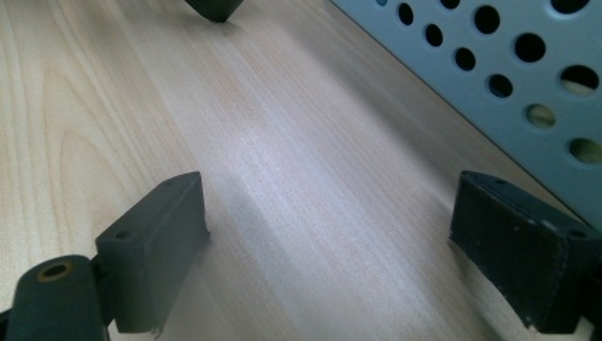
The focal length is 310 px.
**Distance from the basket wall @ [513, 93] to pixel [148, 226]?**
109 mm

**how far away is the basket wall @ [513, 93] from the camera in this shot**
96 mm

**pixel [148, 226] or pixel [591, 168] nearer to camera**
Pixel [148, 226]

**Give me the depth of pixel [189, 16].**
155 mm

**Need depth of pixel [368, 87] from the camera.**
131 mm

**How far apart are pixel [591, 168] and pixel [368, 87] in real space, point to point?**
77 mm

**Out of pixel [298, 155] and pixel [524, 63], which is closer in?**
Pixel [524, 63]

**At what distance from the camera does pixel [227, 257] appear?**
97 mm

